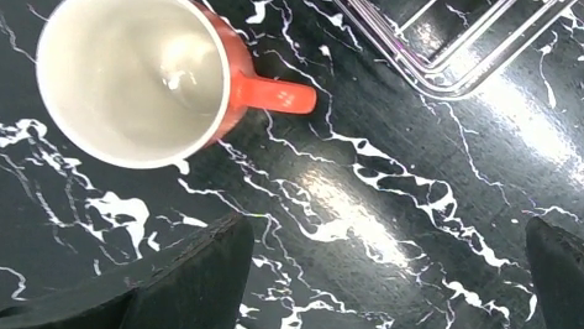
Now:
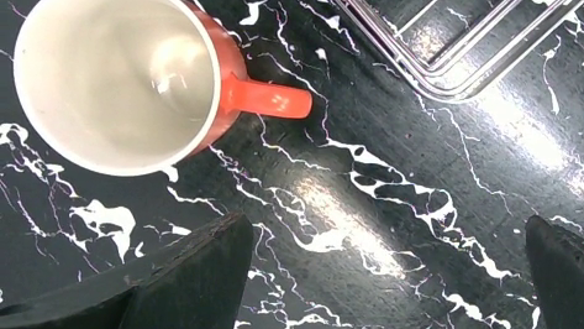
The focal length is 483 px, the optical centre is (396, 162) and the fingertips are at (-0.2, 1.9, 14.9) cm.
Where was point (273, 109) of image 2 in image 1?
[279, 105]
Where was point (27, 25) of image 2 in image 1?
[48, 28]
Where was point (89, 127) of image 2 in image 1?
[105, 122]
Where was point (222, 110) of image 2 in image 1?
[231, 107]
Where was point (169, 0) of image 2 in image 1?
[179, 2]
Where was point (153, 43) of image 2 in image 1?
[164, 43]
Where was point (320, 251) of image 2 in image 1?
[325, 240]
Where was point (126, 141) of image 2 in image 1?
[140, 136]
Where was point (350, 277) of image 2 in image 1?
[353, 265]
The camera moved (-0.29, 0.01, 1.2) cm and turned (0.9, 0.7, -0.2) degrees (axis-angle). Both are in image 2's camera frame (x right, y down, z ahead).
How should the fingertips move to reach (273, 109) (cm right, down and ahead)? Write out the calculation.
Match in image 1: (279, 105)
Lens distortion: small
Without the rotation = (279, 105) rotated by (-0.9, -0.7, 0.2) degrees = (273, 112)
Disparity in y = 112 - 109 = 3 px, too small to triangulate
Depth by eye ≈ 21.9 cm
Right of the camera = (x - centre x) × depth / focal length = (273 - 396) × 21.9 / 483 = -5.6 cm
Down from the camera = (y - centre y) × depth / focal length = (109 - 162) × 21.9 / 483 = -2.4 cm
From the fingertips = (right, down, depth) - fingertips = (-5.6, -2.4, 21.9) - (-0.2, 1.9, 14.9) = (-5.4, -4.3, 7.0) cm
Between the fingers? no
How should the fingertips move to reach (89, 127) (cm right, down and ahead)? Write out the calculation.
Match in image 1: (105, 122)
Lens distortion: small
Without the rotation = (105, 122) rotated by (-0.9, -0.7, 0.2) degrees = (97, 128)
Disparity in x = 97 - 89 = 8 px, too small to triangulate
Depth by eye ≈ 22.2 cm
Right of the camera ≈ -14.3 cm
Down from the camera ≈ -1.7 cm
From the fingertips = (right, down, depth) - fingertips = (-14.3, -1.7, 22.2) - (-0.2, 1.9, 14.9) = (-14.1, -3.6, 7.3) cm
Between the fingers? no
